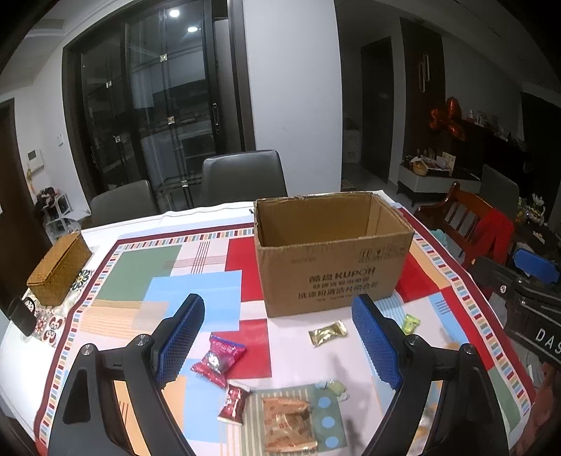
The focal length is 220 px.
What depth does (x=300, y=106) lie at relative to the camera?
3.926 feet

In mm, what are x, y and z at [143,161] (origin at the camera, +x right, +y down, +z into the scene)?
(-1054, -605, 1378)

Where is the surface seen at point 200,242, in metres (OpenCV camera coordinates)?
(-0.212, 0.012, 0.560)

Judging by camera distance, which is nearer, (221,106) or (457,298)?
(457,298)

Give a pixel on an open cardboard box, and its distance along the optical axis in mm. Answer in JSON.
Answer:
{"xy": [333, 256], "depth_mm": 279}

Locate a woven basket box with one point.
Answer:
(60,268)

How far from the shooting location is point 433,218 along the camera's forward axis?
73.6 cm

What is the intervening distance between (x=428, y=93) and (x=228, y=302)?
113.02 inches

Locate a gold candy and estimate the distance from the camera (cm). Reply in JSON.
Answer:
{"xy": [328, 333], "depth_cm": 31.3}

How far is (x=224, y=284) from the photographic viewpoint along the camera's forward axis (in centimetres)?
42.9

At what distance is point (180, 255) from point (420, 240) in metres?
0.640

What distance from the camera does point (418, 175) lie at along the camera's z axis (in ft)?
6.243

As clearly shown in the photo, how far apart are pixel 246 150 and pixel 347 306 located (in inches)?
49.90

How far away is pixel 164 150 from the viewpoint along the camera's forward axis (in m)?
1.371

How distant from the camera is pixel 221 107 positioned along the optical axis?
1236 millimetres

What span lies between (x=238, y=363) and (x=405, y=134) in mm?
2718

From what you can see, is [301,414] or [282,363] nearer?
[301,414]

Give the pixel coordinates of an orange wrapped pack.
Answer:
(288, 424)

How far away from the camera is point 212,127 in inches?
51.56

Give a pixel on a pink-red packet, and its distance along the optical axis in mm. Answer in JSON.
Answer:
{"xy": [217, 359], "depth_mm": 269}

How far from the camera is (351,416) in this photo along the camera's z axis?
20.3 centimetres

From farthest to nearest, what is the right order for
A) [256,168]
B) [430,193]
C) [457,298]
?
[430,193]
[256,168]
[457,298]

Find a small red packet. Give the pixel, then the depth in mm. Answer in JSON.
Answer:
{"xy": [234, 405], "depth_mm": 217}
